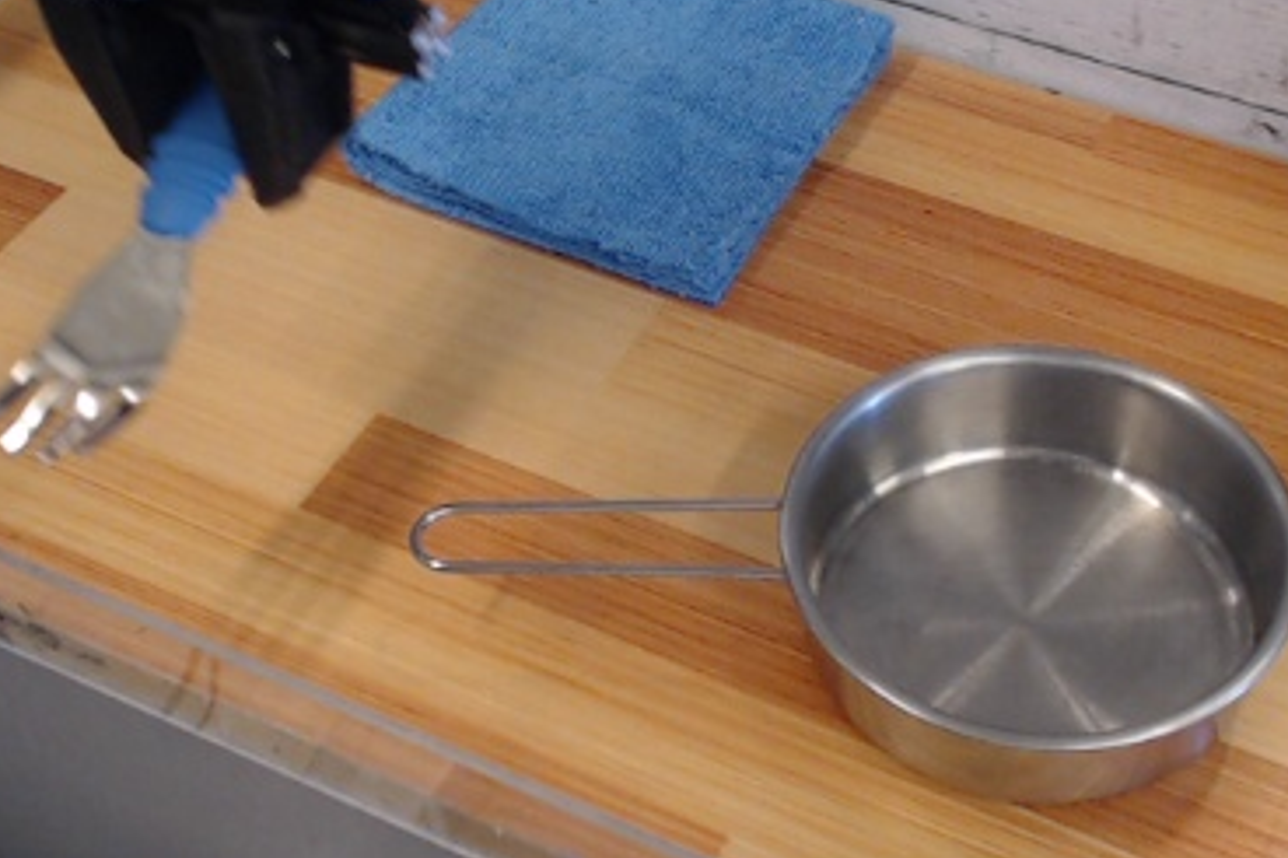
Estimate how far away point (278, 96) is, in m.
0.392
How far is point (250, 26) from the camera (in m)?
0.382
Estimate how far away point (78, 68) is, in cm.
41.0
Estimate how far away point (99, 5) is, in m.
0.398
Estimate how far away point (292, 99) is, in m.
0.394
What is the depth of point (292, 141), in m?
0.403
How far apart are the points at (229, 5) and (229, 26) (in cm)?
0.8
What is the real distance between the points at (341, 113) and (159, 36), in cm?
3.8
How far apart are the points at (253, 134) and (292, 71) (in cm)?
2.0
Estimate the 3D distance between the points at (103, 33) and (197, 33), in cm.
3.1
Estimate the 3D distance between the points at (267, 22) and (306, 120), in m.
0.039
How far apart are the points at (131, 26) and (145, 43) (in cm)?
0.8
